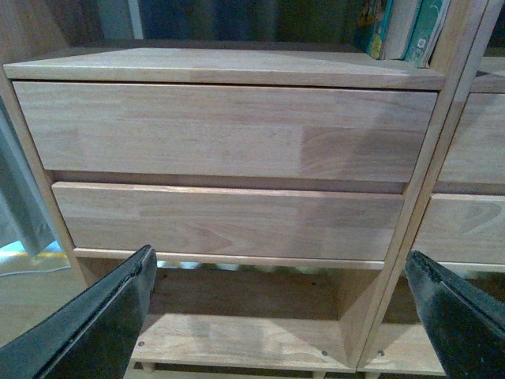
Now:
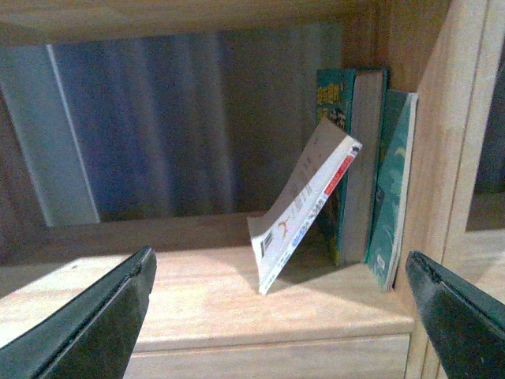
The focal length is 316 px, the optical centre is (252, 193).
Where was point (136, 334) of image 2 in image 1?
on the gripper
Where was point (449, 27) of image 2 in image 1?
out of view
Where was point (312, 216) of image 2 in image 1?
out of view
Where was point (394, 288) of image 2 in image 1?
[429, 64]
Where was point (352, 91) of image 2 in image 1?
out of view
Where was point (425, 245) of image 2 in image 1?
out of view
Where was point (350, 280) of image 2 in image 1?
[389, 65]
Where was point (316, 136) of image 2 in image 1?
out of view
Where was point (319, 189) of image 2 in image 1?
out of view
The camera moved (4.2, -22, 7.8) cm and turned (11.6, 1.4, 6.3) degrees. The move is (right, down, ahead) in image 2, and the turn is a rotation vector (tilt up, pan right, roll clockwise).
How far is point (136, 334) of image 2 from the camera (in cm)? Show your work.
In image 1: it moves with the camera, so can't triangulate
Estimated depth ≈ 9.0 cm
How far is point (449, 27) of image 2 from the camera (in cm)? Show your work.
In image 1: out of view, so can't triangulate
Estimated depth ≈ 23.7 cm
